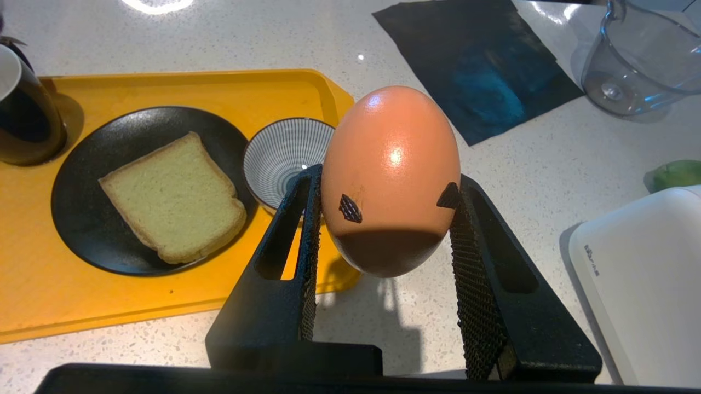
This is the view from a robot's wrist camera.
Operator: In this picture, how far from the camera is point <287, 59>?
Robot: 20.1 inches
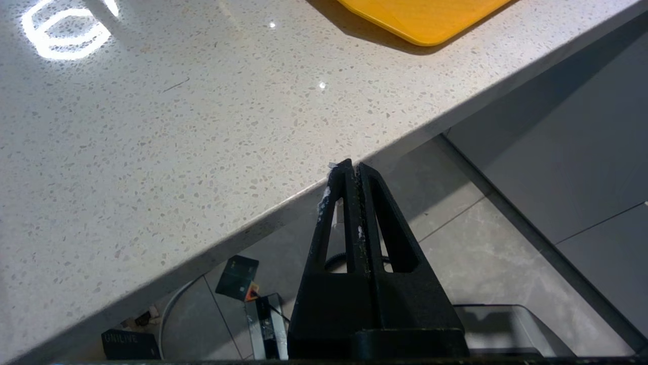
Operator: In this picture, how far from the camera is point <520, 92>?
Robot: 33.1 inches
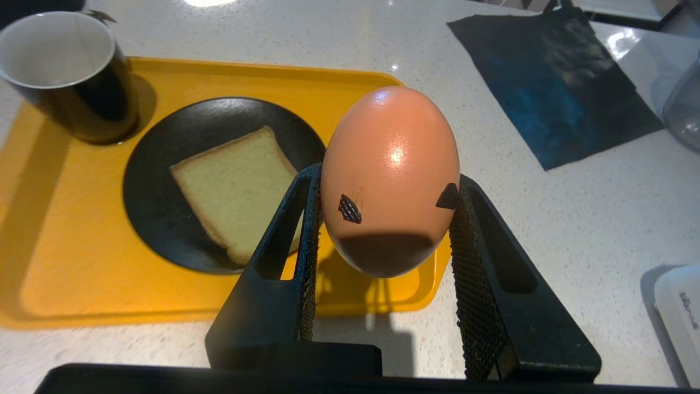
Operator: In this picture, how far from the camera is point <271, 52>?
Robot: 18.7 inches
